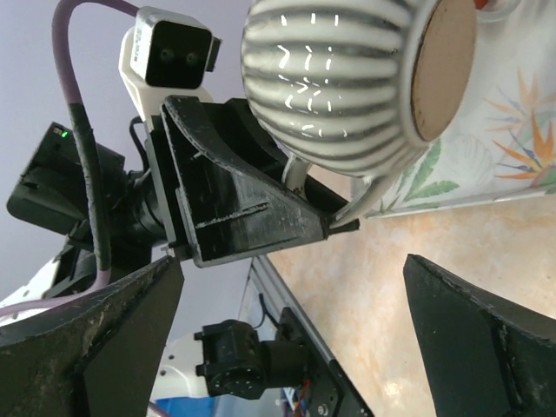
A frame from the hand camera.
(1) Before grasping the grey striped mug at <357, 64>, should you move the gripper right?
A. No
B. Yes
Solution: B
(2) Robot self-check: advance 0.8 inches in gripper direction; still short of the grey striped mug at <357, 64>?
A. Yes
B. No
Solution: A
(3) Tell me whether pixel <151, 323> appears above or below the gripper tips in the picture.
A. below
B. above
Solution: A
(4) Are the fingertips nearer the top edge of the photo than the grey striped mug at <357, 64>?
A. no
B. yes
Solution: A
